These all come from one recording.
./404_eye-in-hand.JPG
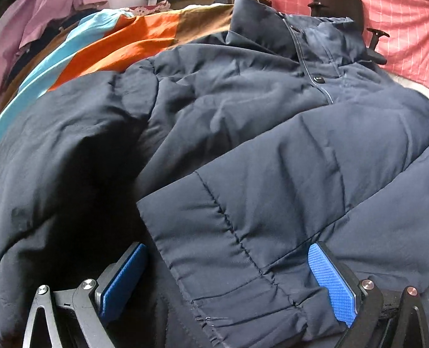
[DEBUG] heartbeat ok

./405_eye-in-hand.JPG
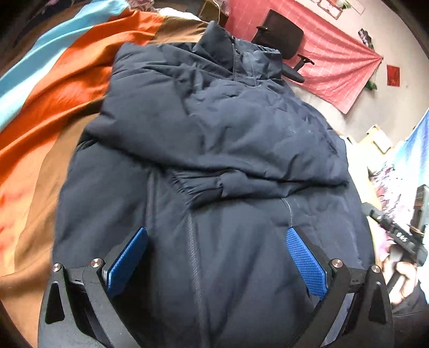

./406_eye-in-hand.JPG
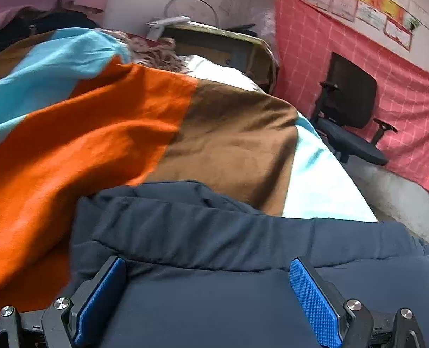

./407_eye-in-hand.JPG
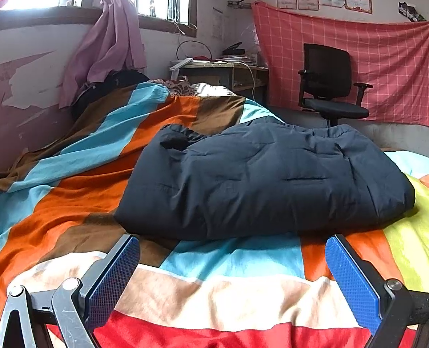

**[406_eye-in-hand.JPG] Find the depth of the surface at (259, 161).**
About 26.4 cm

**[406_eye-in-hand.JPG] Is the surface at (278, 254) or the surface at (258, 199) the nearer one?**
The surface at (278, 254)

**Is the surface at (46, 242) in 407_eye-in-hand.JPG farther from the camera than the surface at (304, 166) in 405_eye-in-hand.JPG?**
Yes

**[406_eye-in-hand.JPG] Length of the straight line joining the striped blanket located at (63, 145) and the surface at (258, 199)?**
About 20.7 cm

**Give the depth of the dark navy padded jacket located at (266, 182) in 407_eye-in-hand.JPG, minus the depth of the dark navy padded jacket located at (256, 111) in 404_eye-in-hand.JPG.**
15.2 cm

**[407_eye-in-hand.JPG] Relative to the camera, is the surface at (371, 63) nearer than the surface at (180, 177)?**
No

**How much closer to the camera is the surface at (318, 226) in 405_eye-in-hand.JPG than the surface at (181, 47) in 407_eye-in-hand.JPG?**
102.8 cm

